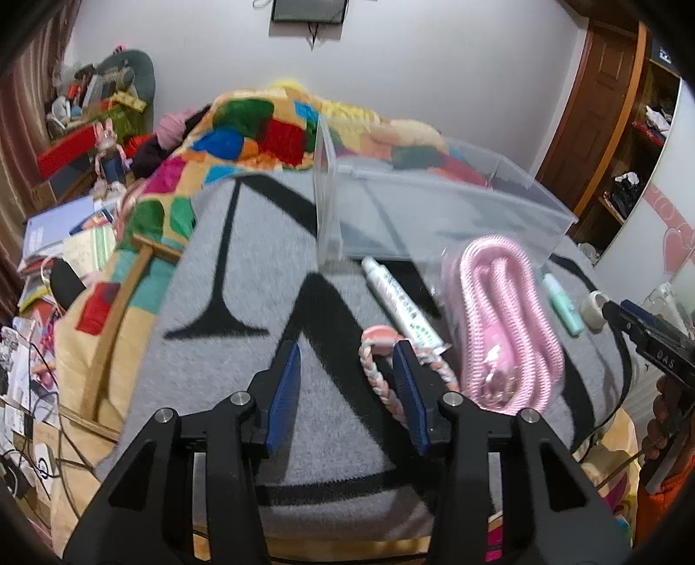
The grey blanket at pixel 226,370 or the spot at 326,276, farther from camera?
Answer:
the spot at 326,276
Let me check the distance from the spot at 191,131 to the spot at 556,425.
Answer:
994 mm
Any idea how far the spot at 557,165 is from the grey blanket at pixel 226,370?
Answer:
2559 mm
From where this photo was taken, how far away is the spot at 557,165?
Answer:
1580 mm
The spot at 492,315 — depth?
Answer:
135 mm
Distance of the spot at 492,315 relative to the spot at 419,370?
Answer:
70 mm
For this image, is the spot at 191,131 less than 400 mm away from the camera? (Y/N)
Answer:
N
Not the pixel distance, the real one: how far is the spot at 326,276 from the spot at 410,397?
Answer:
116 mm
